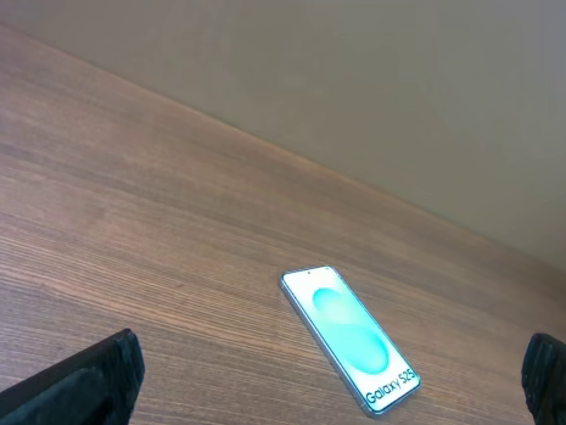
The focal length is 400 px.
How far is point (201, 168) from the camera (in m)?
0.459
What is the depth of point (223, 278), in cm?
33.9
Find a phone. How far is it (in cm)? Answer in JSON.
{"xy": [380, 378], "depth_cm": 32.5}
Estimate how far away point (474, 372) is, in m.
0.405
